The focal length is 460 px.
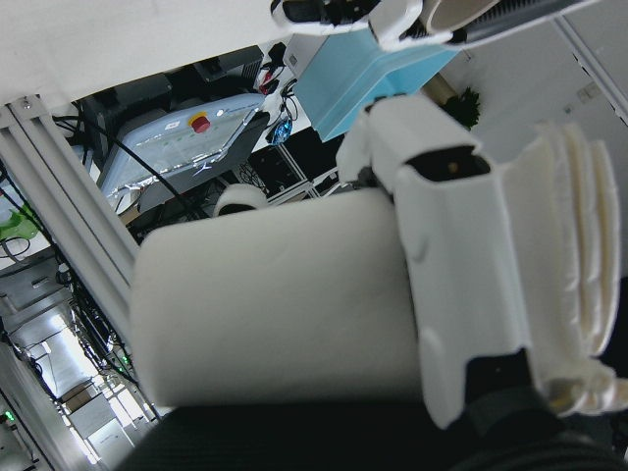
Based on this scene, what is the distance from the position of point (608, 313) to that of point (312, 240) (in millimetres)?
58

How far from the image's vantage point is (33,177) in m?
0.473

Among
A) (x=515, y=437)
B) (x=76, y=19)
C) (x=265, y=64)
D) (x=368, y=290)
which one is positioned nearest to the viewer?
(x=515, y=437)

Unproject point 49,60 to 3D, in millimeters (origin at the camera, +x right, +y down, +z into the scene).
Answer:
(-272, -183, 465)

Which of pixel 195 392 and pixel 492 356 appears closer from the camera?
pixel 492 356

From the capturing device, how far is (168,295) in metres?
0.104

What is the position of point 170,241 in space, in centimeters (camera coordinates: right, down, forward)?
(-3.6, 0.1, 11.4)

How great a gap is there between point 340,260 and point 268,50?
0.760 m

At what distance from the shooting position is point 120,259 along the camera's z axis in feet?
1.544

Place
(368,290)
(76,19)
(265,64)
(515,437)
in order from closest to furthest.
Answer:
(515,437), (368,290), (76,19), (265,64)

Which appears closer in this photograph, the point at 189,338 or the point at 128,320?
the point at 189,338

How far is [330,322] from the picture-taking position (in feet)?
0.309

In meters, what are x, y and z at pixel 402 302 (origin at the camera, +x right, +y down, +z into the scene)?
(0.018, 0.013, 0.095)

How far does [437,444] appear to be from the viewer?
7.8 cm

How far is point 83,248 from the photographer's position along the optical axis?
0.461m

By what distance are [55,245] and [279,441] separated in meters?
0.466

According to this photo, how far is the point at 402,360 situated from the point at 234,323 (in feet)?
0.118

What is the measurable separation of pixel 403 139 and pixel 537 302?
0.038m

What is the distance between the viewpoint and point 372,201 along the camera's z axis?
103 millimetres

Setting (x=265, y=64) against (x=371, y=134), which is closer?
(x=371, y=134)

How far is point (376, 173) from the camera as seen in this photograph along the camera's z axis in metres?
0.097

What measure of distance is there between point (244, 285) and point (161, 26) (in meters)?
0.522

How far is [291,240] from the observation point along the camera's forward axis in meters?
0.102
